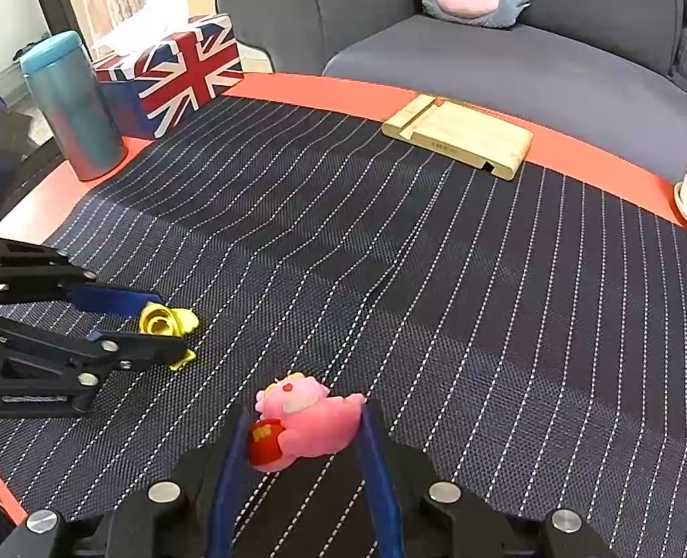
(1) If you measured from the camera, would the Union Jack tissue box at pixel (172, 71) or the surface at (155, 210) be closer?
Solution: The surface at (155, 210).
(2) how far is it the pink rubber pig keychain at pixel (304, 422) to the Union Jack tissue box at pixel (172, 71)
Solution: Approx. 16.5 in.
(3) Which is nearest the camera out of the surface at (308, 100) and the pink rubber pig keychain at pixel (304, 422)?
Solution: The pink rubber pig keychain at pixel (304, 422).
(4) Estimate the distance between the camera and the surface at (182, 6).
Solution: Approx. 15.7 in.
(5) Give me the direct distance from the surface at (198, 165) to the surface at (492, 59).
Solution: Approx. 20.9 in.
